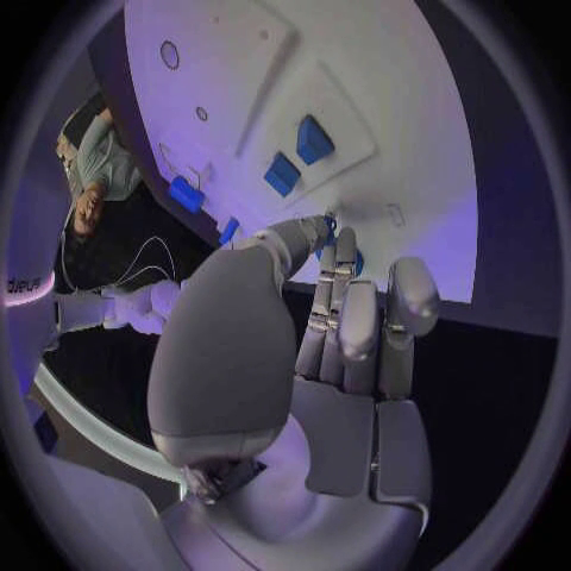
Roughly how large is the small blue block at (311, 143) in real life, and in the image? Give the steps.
True size ≈ 2.0 cm
Edge pixels: (299, 127), (323, 158)
Apparent size = sqrt((323 - 299)^2 + (158 - 127)^2) = 39 px
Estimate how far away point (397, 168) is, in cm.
7.6
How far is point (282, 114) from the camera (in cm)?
7.8
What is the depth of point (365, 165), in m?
0.088
